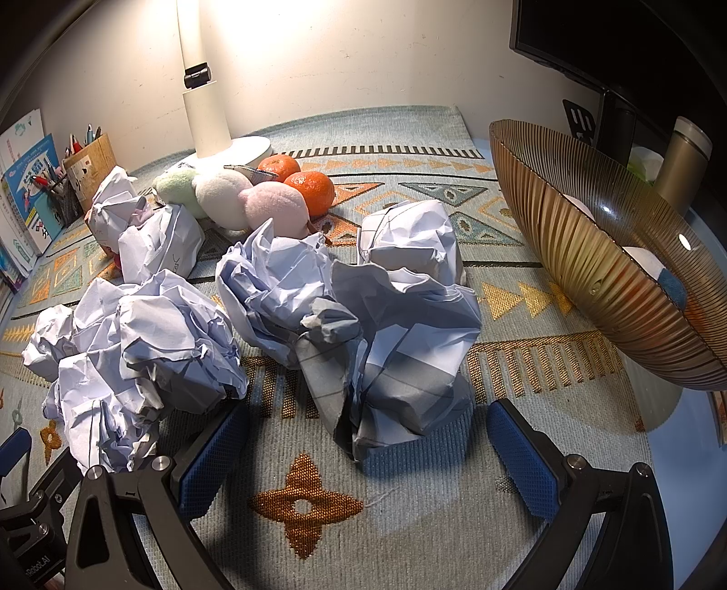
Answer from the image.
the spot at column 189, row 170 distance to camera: 0.132 m
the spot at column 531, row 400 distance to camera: 0.113 m
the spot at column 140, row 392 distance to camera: 0.078 m
